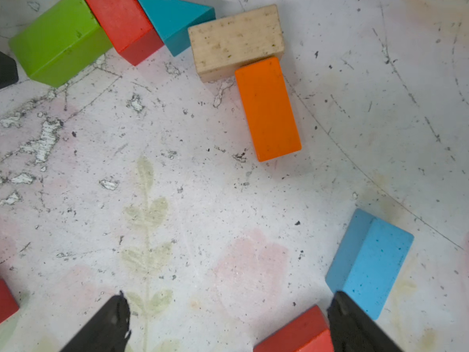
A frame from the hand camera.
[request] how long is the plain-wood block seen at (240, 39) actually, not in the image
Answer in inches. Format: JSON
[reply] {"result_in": 2.3}
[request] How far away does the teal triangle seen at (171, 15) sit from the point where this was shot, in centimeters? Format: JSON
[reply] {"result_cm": 17.6}
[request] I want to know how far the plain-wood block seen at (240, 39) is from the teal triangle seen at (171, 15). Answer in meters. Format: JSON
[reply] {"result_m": 0.048}
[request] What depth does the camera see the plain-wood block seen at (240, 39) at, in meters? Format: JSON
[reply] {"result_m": 0.175}
